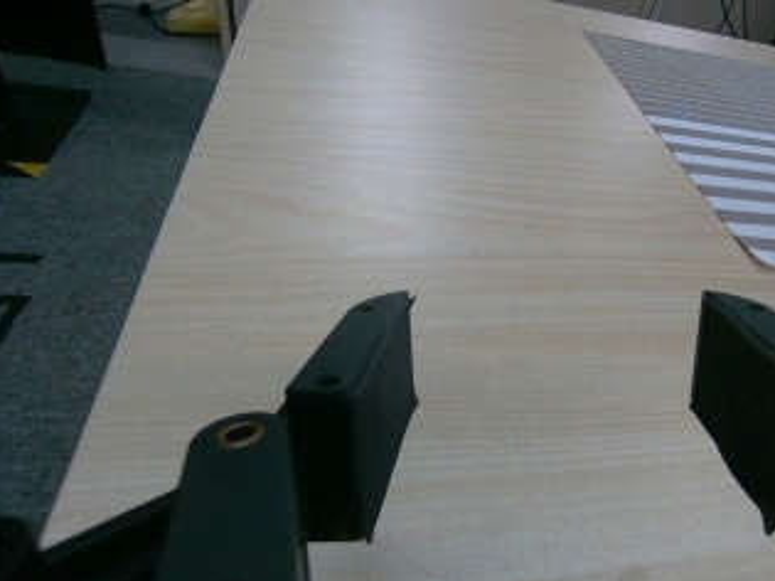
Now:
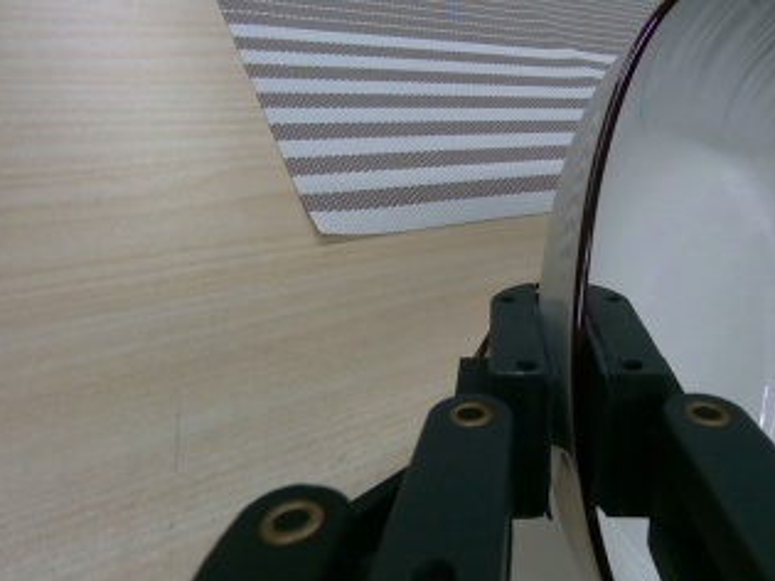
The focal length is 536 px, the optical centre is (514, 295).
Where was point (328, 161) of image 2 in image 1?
[747, 215]
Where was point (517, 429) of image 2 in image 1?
on the gripper
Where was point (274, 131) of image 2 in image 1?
[701, 189]
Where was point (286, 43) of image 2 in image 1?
[689, 131]
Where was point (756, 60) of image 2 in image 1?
out of view
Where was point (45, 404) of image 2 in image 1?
[629, 342]
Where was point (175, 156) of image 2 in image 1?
[648, 198]
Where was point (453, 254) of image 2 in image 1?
out of view
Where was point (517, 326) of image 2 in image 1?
on the gripper
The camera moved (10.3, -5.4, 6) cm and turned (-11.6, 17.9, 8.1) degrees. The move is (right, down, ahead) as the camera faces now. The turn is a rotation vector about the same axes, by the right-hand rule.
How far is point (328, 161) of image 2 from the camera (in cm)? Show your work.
In image 1: (747, 215)
Lens distortion: small
With the camera's turn undone = (747, 215) rotated by (11.6, -17.9, -8.1) degrees = (553, 89)
Shift in x = 553 - 328 = 225 px
Pixels from centre = 553 - 514 = 39 px
Depth = (focal length * move right - pixels from centre * move ahead) / shift = (536 * 10.3 - 39 * 6) / 225 = (5520.8 - 234) / 225 = 5286.8 / 225 = 23.5 cm
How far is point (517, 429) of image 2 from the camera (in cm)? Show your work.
In image 1: it moves with the camera, so can't triangulate
Estimated depth ≈ 7.9 cm
